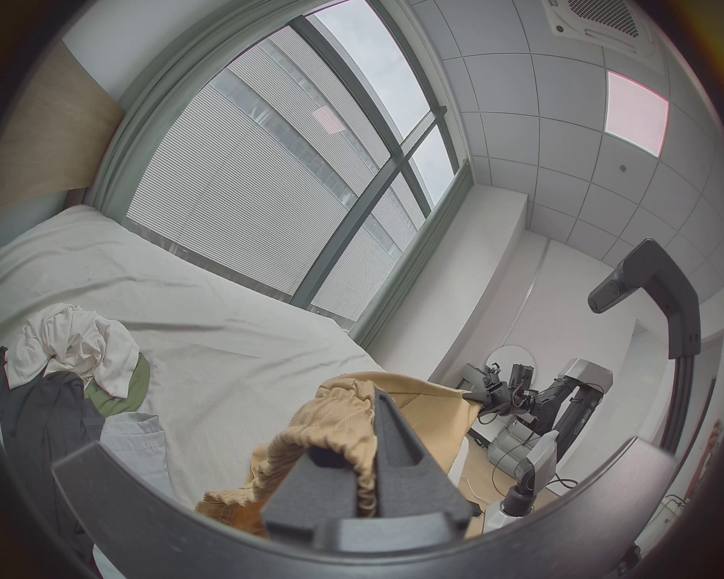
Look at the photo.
<question>Give me the range from the camera to the spot at pixel (380,164). [feet]</question>
<answer>Roughly 5.2 ft.</answer>
<question>From the camera, how far is the spot at pixel (396,353)? [feet]</question>
<answer>Roughly 7.0 ft.</answer>
<question>Work out whether the spot at pixel (240,199) or the spot at pixel (451,282) is the more distant one.</question>
<answer>The spot at pixel (451,282).</answer>
<question>How far does the spot at pixel (352,201) lie from the point of view of this shot? [feet]</question>
<answer>Roughly 5.2 ft.</answer>
<question>Compared with the spot at pixel (299,333), is the spot at pixel (467,318) closer to the camera? (Y/N)</question>
<answer>N.</answer>
<question>Could you work out the distance between the spot at pixel (467,318) and the spot at pixel (299,333)? [feet]</question>
<answer>Roughly 5.5 ft.</answer>
<question>Measure the spot at pixel (396,353) to the spot at pixel (380,164), straight line. [feet]</question>
<answer>Roughly 6.4 ft.</answer>
